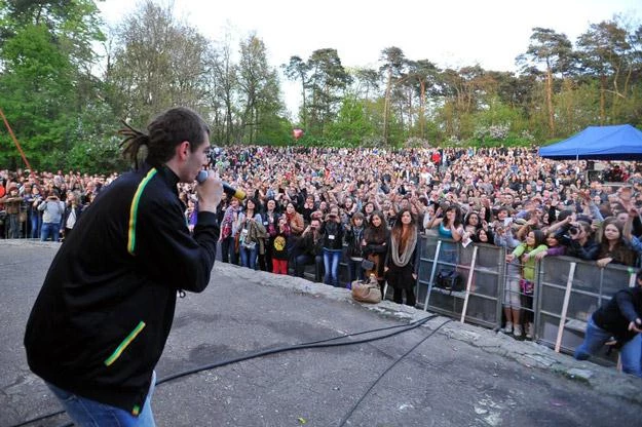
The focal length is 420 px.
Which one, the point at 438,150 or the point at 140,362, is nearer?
the point at 140,362

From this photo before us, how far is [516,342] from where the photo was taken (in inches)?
177

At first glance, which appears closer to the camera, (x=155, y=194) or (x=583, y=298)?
(x=155, y=194)

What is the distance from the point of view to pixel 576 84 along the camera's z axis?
114 ft

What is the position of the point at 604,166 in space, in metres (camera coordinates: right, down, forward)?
(13.79, -2.27, 20.42)

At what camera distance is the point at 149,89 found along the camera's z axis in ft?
79.7

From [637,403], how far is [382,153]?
3215 centimetres

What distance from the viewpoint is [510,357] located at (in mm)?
4148

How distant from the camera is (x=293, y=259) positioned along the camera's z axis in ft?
27.0

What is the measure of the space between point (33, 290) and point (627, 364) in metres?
6.96

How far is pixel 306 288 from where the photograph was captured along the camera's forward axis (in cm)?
601

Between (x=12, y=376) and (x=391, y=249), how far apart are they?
500 centimetres

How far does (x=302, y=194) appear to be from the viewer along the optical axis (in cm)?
1137

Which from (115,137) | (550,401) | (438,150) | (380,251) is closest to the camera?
(550,401)

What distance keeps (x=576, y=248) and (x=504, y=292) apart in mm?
1061

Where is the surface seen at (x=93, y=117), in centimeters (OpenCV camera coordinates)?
(-1233, -522, 2280)

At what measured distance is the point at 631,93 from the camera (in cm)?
3019

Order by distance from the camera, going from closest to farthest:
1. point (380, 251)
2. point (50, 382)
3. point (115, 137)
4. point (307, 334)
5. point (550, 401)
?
point (50, 382)
point (550, 401)
point (307, 334)
point (380, 251)
point (115, 137)

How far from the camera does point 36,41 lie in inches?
894

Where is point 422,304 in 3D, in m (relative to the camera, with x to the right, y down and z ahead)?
(1.62, 1.45, 6.71)

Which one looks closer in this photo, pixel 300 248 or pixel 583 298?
pixel 583 298

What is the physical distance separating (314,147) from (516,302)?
118ft

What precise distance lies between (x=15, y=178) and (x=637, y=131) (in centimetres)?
1935
